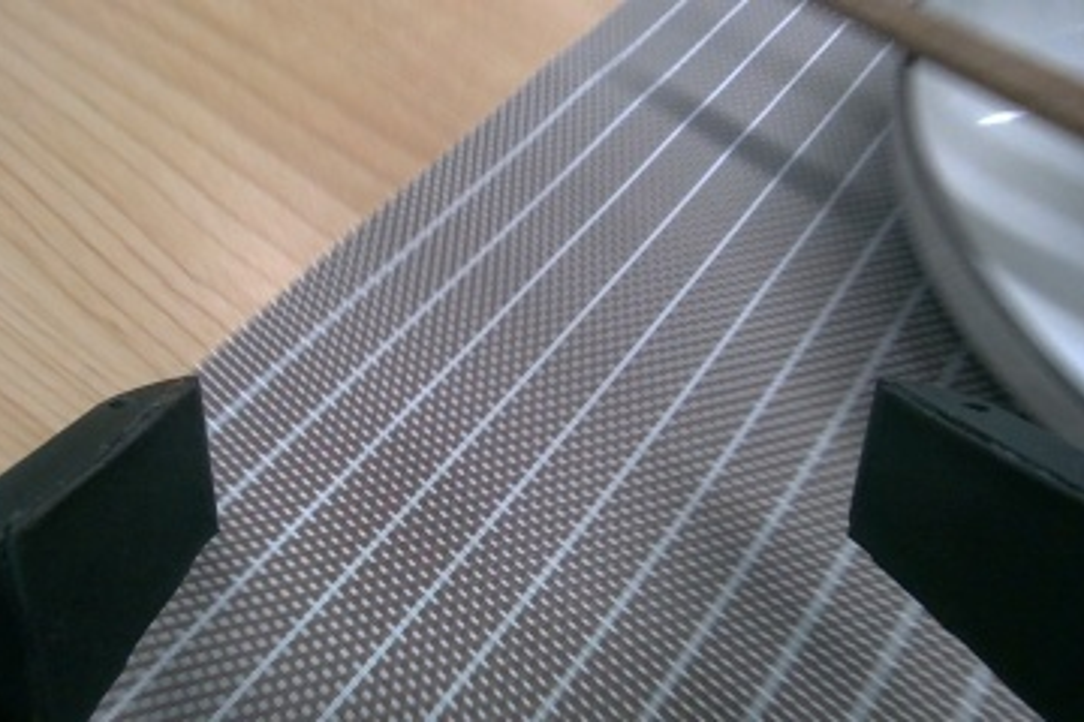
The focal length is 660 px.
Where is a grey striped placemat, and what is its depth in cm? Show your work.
Position in the image: (558, 452)
Edges: (206, 361), (962, 361)
Span in pixels = 962 - 206 = 756 px
Actual span ≈ 15.2 cm
Depth = focal length * actual span / span in pixels = 660 * 15.2 / 756 = 13.3 cm
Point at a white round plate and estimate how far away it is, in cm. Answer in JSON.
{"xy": [1025, 257], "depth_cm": 13.3}
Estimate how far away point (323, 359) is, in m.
0.131
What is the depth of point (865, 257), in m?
0.143
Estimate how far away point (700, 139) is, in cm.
15.8
